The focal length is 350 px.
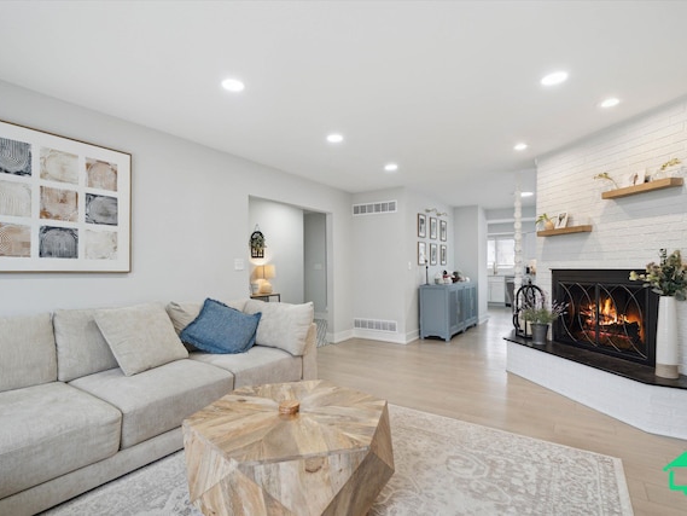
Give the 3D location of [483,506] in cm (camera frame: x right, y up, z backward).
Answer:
(69, -123, -176)

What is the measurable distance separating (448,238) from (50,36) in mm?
6794

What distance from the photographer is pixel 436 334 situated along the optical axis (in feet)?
19.0

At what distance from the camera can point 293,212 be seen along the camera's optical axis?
699 centimetres

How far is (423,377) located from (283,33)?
3.36 m

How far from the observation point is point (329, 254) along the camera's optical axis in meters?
5.69

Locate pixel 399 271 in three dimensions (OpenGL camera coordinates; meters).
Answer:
(0.88, -0.21, -5.62)

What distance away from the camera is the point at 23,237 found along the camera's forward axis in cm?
242

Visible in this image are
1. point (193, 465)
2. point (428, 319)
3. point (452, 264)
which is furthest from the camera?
point (452, 264)

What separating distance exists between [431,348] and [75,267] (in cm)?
436

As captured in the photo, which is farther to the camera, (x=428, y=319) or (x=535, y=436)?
(x=428, y=319)

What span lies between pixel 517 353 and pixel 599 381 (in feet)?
3.13

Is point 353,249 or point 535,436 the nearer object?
point 535,436

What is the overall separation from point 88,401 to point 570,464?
280cm

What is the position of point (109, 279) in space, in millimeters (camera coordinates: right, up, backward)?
(-1924, -178, -2889)

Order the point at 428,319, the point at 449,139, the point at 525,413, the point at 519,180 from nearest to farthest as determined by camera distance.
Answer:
1. the point at 525,413
2. the point at 449,139
3. the point at 519,180
4. the point at 428,319

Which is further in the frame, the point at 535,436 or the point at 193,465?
the point at 535,436

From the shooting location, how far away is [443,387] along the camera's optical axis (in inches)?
138

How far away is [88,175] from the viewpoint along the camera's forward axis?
2.76m

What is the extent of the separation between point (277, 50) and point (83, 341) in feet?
7.55

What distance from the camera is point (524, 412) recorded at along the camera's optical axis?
290 cm

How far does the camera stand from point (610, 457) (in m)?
2.21

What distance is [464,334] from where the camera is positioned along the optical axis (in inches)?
246
